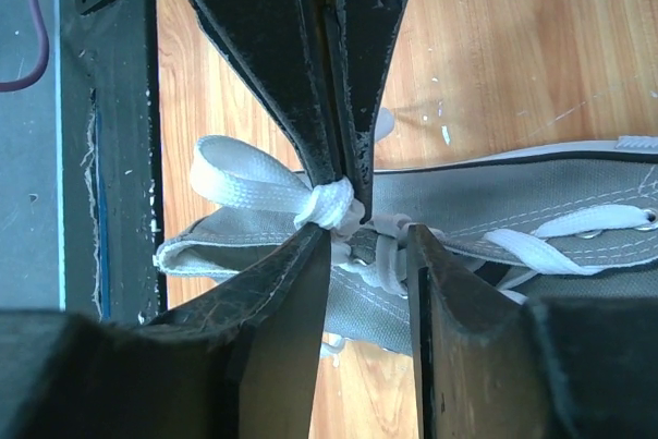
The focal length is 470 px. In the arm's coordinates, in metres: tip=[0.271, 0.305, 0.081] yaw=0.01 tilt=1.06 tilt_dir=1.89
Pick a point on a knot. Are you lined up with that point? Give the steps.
Knot: pixel (241, 178)
Spot straight below the gripper: (372, 231)
Error right in the image ≈ -0.015 m
Error up in the image ≈ 0.015 m
Image right, in the arm's axes = (cos(yaw), sin(yaw)) = (cos(0.01), sin(0.01)) = (1.000, 0.010)
Image up, in the arm's axes = (-sin(yaw), cos(yaw)) = (-0.010, 1.000)
Move = error right × image right + error up × image up = -0.015 × (1.000, 0.010) + 0.015 × (-0.010, 1.000) = (-0.015, 0.015) m
Target = tip + move = (0.271, 0.305) + (-0.015, 0.015) = (0.256, 0.320) m
Distance to move = √((-0.015)² + 0.015²) = 0.021 m
Lined up (within 0.02 m)? 0.021 ≥ 0.02, so no
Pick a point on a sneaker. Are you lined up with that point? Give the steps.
Sneaker: pixel (632, 216)
Spot straight below the gripper: (372, 231)
Error right in the image ≈ 0.075 m
Error up in the image ≈ 0.004 m
Image right, in the arm's axes = (cos(yaw), sin(yaw)) = (cos(0.01), sin(0.01)) = (1.000, 0.010)
Image up, in the arm's axes = (-sin(yaw), cos(yaw)) = (-0.010, 1.000)
Move = error right × image right + error up × image up = 0.075 × (1.000, 0.010) + 0.004 × (-0.010, 1.000) = (0.075, 0.005) m
Target = tip + move = (0.271, 0.305) + (0.075, 0.005) = (0.346, 0.310) m
Distance to move = √(0.075² + 0.005²) = 0.075 m
Lined up (within 0.02 m)? 0.075 ≥ 0.02, so no
